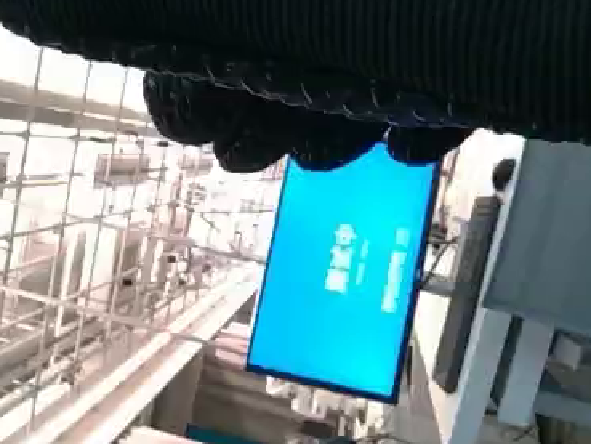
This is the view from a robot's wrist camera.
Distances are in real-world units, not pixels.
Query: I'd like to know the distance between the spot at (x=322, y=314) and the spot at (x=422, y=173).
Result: 0.4 m
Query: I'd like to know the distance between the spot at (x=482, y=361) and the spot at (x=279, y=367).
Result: 0.4 m
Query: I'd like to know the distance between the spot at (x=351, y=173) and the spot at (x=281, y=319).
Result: 0.4 m
